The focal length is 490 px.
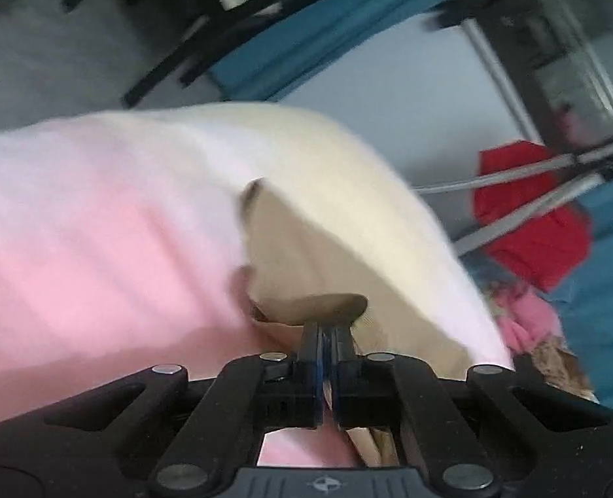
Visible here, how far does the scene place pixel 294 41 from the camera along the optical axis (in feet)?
4.996

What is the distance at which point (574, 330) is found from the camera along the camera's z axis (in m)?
1.497

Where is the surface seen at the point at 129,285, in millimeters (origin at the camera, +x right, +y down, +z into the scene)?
(-65, 14, 171)

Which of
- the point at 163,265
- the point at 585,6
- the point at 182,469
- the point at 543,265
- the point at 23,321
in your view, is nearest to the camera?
the point at 182,469

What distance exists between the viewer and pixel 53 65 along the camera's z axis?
1.037 metres

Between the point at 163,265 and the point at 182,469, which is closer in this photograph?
the point at 182,469

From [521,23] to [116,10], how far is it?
1405 millimetres

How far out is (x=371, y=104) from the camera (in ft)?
5.207

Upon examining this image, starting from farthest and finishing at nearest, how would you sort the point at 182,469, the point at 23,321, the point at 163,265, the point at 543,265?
the point at 543,265
the point at 163,265
the point at 23,321
the point at 182,469

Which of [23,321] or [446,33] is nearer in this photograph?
[23,321]

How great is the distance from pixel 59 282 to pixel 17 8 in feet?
4.052

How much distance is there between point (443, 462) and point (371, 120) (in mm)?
1616

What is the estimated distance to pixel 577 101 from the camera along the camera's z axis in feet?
4.905

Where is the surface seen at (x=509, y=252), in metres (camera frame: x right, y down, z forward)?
(0.542, 0.013, 1.226)

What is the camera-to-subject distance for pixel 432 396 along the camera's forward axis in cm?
8.4

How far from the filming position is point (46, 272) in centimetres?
14.5

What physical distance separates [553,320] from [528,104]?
28.33 inches

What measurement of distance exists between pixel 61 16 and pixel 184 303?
4.289 ft

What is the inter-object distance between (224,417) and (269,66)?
1.645 metres

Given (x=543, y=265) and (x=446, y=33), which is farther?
(x=446, y=33)

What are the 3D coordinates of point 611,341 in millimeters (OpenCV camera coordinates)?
(1072, 345, 1461)

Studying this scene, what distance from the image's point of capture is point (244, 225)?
240 millimetres

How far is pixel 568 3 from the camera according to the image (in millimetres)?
1425
